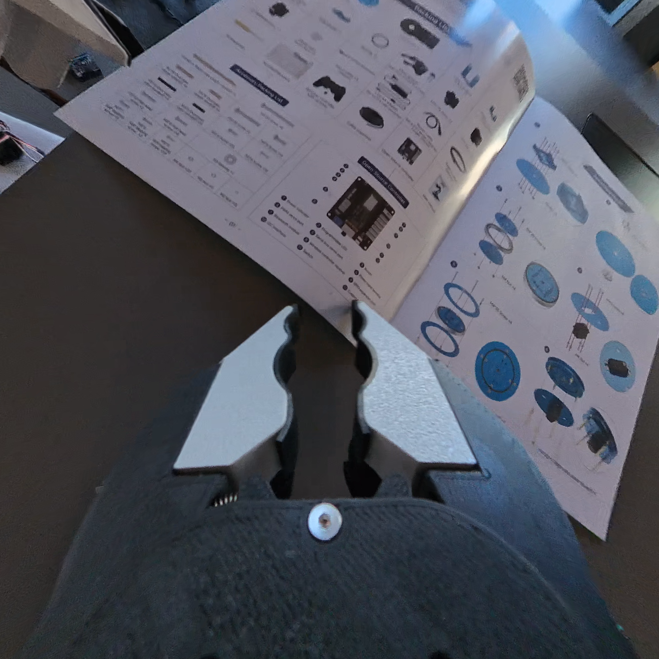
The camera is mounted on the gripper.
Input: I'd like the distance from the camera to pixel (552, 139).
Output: 237 millimetres
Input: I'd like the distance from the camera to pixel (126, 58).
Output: 134 millimetres
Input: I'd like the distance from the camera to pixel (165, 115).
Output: 150 millimetres
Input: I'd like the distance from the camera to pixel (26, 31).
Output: 153 millimetres
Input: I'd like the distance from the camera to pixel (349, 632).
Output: 39 millimetres
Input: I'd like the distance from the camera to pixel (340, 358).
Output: 160 millimetres
